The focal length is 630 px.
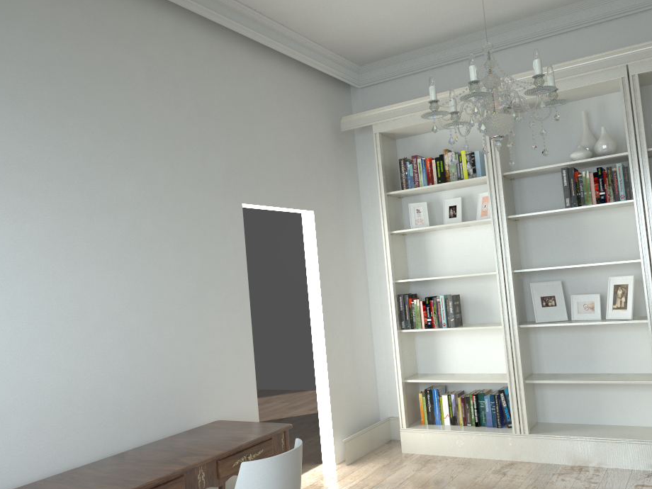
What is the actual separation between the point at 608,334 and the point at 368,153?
249 cm

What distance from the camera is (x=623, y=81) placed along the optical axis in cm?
427

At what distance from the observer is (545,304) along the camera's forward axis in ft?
15.5

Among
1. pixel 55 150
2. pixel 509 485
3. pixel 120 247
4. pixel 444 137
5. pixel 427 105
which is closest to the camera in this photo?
pixel 55 150

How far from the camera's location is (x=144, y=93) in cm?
362

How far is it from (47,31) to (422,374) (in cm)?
381

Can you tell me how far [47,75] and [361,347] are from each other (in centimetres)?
338

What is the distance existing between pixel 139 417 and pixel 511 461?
9.08ft

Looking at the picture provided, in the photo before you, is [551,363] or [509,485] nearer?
[509,485]

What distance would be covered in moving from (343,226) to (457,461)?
209 cm

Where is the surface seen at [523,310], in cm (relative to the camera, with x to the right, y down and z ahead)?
(153, 51, 489)

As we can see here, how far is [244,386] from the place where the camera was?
408 cm

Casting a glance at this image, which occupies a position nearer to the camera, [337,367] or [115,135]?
[115,135]

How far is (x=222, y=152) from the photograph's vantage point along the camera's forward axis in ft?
13.6

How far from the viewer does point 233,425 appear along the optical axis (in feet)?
11.5

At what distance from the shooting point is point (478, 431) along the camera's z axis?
476 cm

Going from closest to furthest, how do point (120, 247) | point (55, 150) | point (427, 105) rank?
point (55, 150) → point (120, 247) → point (427, 105)

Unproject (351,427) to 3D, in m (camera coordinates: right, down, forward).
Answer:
(0.21, 1.51, 5.16)

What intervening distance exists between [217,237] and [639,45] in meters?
3.05

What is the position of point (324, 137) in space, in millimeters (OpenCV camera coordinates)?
(-15, -905, 5302)

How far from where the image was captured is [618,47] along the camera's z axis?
463 cm

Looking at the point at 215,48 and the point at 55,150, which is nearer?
the point at 55,150

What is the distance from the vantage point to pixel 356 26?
4790 millimetres
